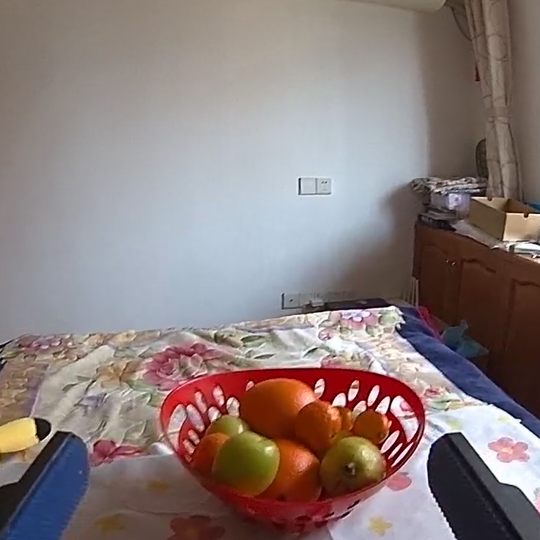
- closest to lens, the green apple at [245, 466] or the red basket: The green apple
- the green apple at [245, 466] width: 4.7 cm
